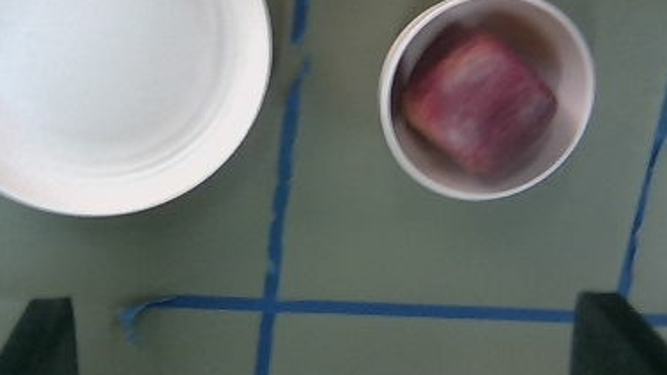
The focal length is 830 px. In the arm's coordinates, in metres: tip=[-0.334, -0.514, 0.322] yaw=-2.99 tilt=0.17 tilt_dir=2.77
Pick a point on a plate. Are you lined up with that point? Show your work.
Plate: pixel (84, 30)
Where the gripper would land: (211, 23)
Offset right in the image ≈ -0.071 m
Offset up in the image ≈ -0.002 m
Image right, in the arm's axes = (cos(yaw), sin(yaw)) = (cos(-2.99), sin(-2.99)) = (-0.989, -0.151)
Image up, in the arm's axes = (-sin(yaw), cos(yaw)) = (0.151, -0.989)
Move = offset right × image right + offset up × image up = -0.071 × (-0.989, -0.151) + (-0.002) × (0.151, -0.989) = (0.070, 0.013) m
New position = tip + move = (-0.334, -0.514) + (0.070, 0.013) = (-0.264, -0.501) m
Distance to move = √(0.070² + 0.013²) = 0.071 m
Lined up (within 0.02 m)? 0.071 ≥ 0.02, so no
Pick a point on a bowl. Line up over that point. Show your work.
Bowl: pixel (533, 25)
Where the gripper would land: (211, 23)
Offset right in the image ≈ 0.180 m
Offset up in the image ≈ -0.004 m
Image right, in the arm's axes = (cos(yaw), sin(yaw)) = (cos(-2.99), sin(-2.99)) = (-0.989, -0.151)
Image up, in the arm's axes = (-sin(yaw), cos(yaw)) = (0.151, -0.989)
Move = offset right × image right + offset up × image up = 0.180 × (-0.989, -0.151) + (-0.004) × (0.151, -0.989) = (-0.179, -0.023) m
New position = tip + move = (-0.334, -0.514) + (-0.179, -0.023) = (-0.513, -0.537) m
Distance to move = √((-0.179)² + (-0.023)²) = 0.180 m
Lined up to begin with (within 0.02 m)? 0.180 ≥ 0.02, so no
